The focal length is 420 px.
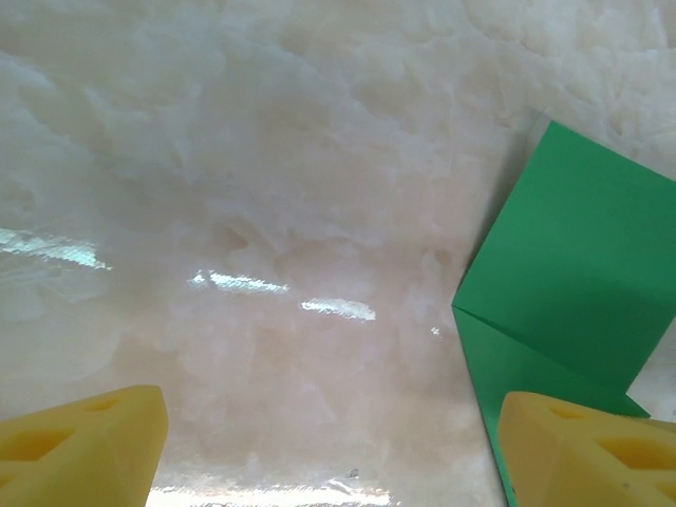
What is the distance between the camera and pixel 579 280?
0.591 ft

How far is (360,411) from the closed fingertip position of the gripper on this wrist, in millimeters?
89

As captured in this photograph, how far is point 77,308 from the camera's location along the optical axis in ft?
0.44

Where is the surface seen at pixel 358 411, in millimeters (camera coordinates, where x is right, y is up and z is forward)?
(12, -65, 176)

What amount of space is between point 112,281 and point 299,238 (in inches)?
2.67

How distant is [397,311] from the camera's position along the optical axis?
18.2 centimetres

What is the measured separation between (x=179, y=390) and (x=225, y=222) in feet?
0.20

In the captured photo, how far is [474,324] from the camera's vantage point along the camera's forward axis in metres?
0.19

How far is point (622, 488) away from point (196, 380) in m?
0.13

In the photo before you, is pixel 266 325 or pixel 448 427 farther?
pixel 448 427

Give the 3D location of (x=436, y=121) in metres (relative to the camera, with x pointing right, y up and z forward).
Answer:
(0.048, 0.061, 0.188)

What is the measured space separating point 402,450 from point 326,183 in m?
0.12

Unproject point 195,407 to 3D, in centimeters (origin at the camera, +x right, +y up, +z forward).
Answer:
(-4.9, -5.4, 15.0)

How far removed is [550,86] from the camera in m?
0.21

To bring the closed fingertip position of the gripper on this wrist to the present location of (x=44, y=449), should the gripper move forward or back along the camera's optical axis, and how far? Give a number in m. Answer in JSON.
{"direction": "back", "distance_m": 0.022}

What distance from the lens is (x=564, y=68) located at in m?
0.22

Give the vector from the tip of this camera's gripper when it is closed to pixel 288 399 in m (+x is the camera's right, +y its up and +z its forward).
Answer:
(-0.017, -0.022, 0.070)

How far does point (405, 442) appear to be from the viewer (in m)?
0.18

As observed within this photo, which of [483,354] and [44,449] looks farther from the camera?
[483,354]

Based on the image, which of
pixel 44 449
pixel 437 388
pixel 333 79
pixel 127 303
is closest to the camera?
pixel 44 449

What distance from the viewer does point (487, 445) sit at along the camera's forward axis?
203 mm

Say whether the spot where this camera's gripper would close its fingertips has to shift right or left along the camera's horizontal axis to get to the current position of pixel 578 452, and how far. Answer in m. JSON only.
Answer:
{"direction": "right", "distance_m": 0.039}

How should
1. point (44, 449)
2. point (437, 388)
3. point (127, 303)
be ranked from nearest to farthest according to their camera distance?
point (44, 449)
point (127, 303)
point (437, 388)

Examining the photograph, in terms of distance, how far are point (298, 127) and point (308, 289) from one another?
0.06 metres

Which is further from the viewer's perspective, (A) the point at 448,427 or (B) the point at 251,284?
(A) the point at 448,427

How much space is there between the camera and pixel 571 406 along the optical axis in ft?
0.26

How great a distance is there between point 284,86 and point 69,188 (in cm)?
8.5
